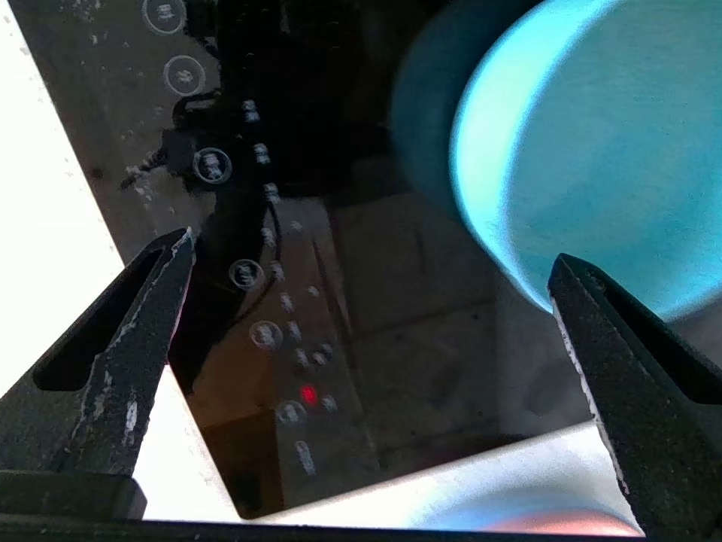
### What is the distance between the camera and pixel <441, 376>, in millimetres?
246 millimetres

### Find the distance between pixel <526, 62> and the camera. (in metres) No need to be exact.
0.15 metres

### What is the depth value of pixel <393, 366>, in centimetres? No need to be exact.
24 centimetres

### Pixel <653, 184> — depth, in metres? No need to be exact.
0.20 metres

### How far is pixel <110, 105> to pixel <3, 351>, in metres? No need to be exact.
0.11 metres

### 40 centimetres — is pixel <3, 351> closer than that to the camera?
yes

